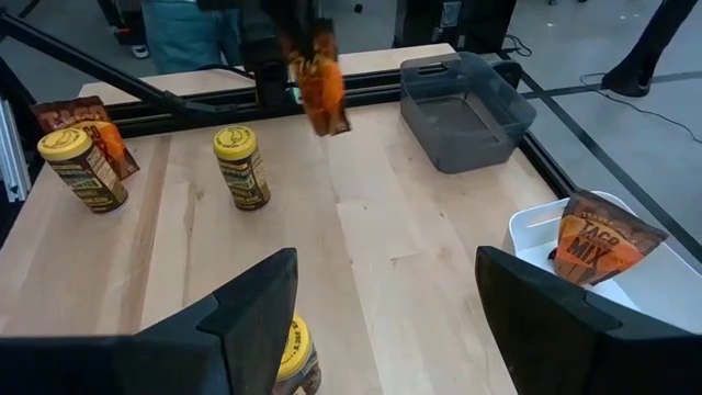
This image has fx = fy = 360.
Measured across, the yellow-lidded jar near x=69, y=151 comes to 5.2cm.
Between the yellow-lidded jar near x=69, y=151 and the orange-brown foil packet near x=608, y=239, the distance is 57.8cm.
